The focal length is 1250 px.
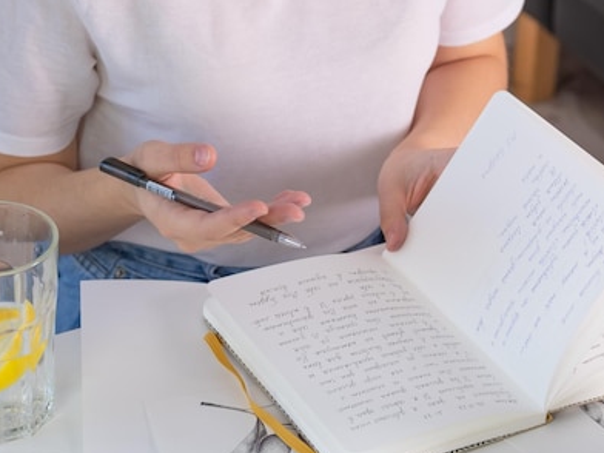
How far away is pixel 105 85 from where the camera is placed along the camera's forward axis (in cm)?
103

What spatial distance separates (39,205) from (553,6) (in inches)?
61.7

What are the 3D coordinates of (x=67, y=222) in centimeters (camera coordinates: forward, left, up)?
(103, 19, 0)

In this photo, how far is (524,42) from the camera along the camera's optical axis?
248 cm

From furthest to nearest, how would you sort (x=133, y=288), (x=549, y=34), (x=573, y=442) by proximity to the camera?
(x=549, y=34), (x=133, y=288), (x=573, y=442)

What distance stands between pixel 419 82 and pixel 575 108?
1.43 meters

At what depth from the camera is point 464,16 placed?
44.7 inches

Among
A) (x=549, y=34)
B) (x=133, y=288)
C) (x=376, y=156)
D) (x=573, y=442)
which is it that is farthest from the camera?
(x=549, y=34)

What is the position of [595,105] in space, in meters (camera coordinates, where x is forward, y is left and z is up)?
(2.47, -0.59, 0.24)

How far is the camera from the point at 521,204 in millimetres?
823

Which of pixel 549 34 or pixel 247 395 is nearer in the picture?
pixel 247 395

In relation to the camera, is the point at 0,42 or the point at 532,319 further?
the point at 0,42

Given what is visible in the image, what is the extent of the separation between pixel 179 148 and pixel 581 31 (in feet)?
5.19

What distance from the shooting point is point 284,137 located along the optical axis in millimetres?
1056

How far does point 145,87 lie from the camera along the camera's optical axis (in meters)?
1.01

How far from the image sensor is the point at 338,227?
1123mm

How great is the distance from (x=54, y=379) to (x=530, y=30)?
1.80m

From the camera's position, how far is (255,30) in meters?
1.01

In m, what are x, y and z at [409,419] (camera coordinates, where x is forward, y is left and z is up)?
(0.76, -0.07, -0.12)

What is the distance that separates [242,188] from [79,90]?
0.16 m

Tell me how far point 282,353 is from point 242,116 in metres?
0.28

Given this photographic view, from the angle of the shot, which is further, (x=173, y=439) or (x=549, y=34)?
(x=549, y=34)

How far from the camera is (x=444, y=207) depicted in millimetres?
890
